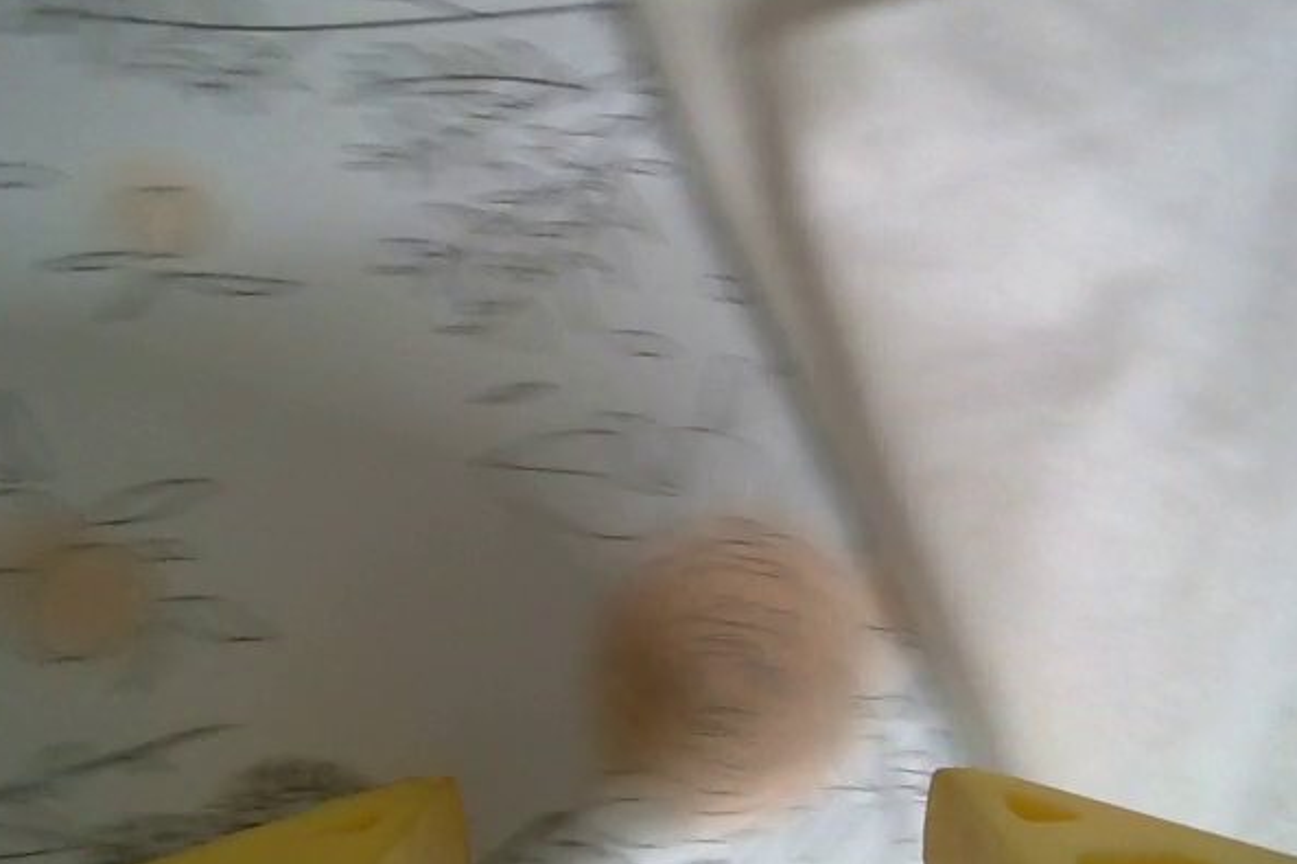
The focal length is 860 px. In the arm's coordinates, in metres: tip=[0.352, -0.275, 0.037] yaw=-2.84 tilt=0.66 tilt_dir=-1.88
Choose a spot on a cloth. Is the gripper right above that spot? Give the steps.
Cloth: at (1046, 213)
Going straight down, the gripper lands at: (635, 770)
Offset right in the picture ≈ 0.072 m
Offset up in the picture ≈ 0.084 m
Picture right, in the arm's axes = (cos(yaw), sin(yaw)) = (cos(-2.84), sin(-2.84)) = (-0.955, -0.297)
Picture up, in the arm's axes = (-sin(yaw), cos(yaw)) = (0.297, -0.955)
Move = offset right × picture right + offset up × picture up = 0.072 × (-0.955, -0.297) + 0.084 × (0.297, -0.955) = (-0.044, -0.102) m
Goal = tip + move = (0.352, -0.275) + (-0.044, -0.102) = (0.308, -0.377) m
Length of the move = √((-0.044)² + (-0.102)²) = 0.111 m
Lined up (within 0.02 m)? 0.111 ≥ 0.02, so no
